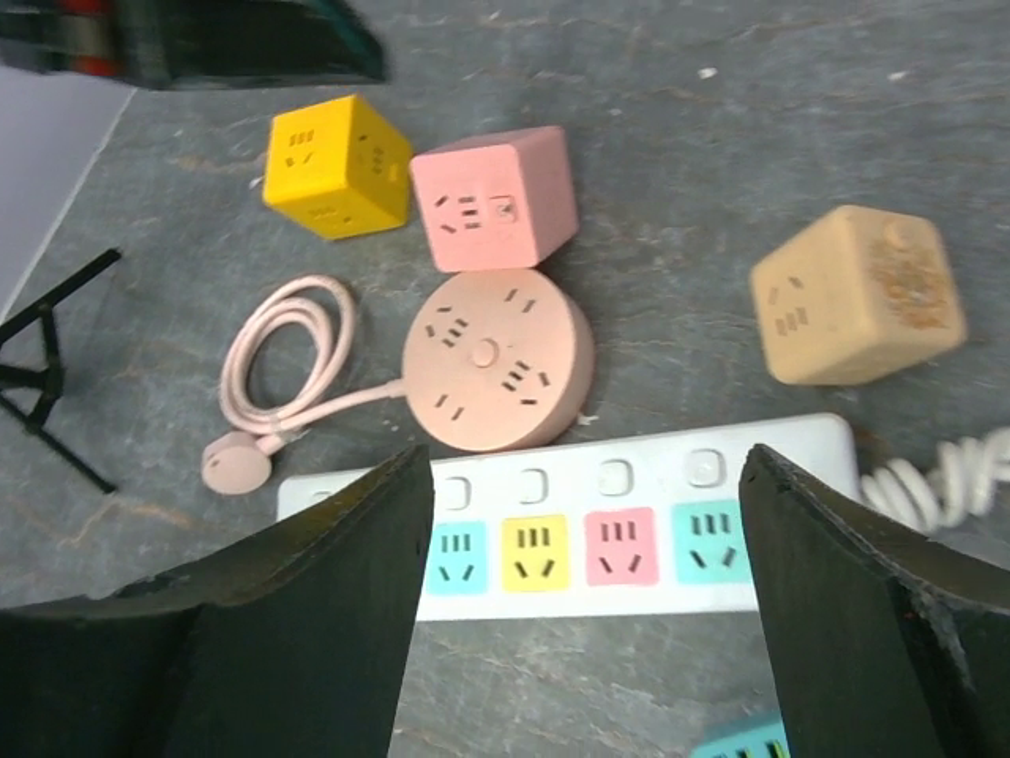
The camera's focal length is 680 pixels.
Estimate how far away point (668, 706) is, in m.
0.310
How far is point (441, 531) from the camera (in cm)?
33.6
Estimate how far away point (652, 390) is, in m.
0.347
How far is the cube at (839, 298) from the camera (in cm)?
26.0
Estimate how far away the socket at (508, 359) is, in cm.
37.2
